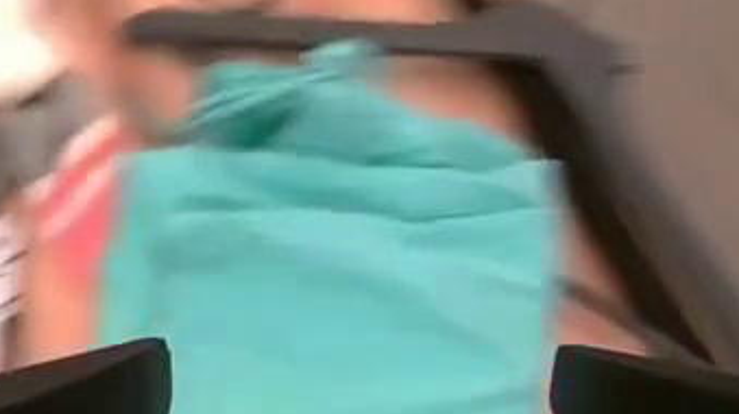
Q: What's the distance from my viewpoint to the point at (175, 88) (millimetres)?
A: 419 mm
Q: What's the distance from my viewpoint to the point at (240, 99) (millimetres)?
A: 362 mm
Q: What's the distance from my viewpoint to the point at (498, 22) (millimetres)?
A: 448 mm
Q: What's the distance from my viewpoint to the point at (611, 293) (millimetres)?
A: 423 mm
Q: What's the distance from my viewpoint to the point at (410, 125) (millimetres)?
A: 373 mm
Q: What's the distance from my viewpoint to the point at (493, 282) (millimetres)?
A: 348 mm
